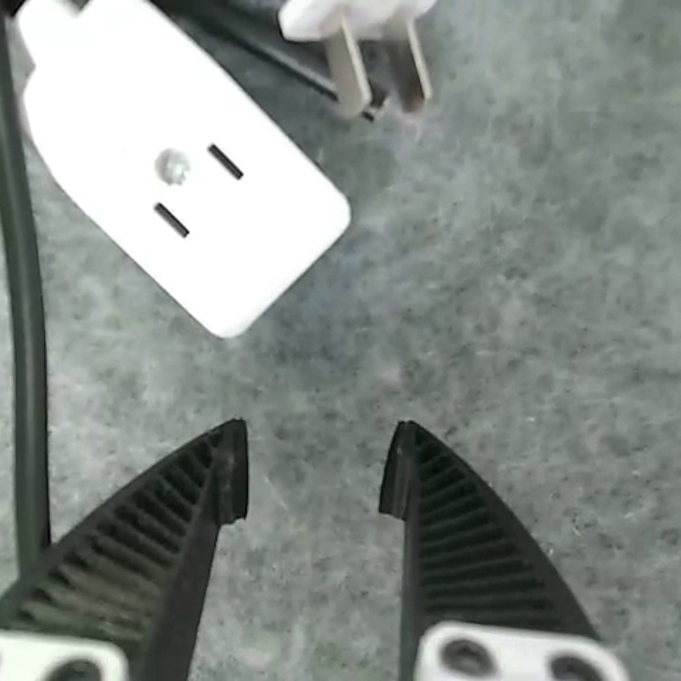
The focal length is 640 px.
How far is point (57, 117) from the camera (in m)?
0.095
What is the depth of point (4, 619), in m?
0.077
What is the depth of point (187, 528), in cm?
9.8
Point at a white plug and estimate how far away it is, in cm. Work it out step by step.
Pixel: (144, 131)
Opposite edges: (87, 214), (226, 75)
Size in pixels = √((226 − 87)² + (214 − 75)²) = 197 px
Physical size ≈ 3.0 cm
Depth = focal length × physical size / size in pixels = 640 × 3.0 / 197 = 9.7 cm
